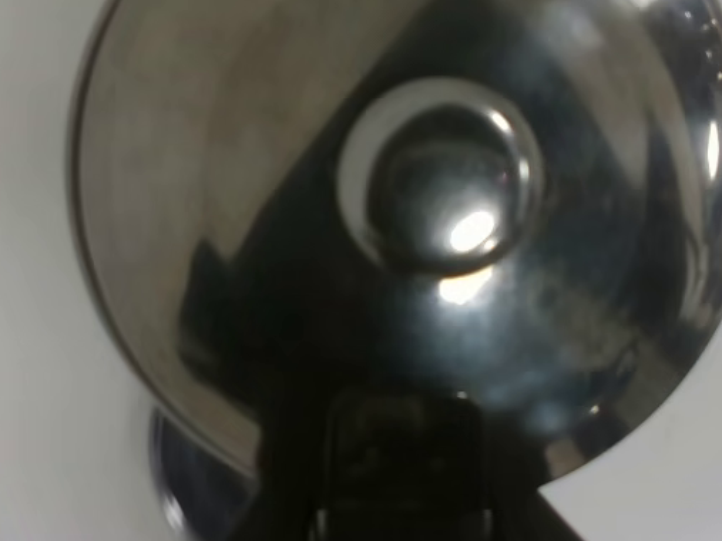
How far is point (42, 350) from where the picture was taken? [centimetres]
Approximately 29.7cm.
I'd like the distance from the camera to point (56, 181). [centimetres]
30.2cm from the camera.
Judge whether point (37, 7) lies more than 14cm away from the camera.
yes
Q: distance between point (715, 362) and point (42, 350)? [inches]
8.6in
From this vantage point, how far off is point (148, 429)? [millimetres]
Roughly 288mm from the viewpoint.
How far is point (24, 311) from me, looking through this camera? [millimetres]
The camera is 300mm from point (24, 311).
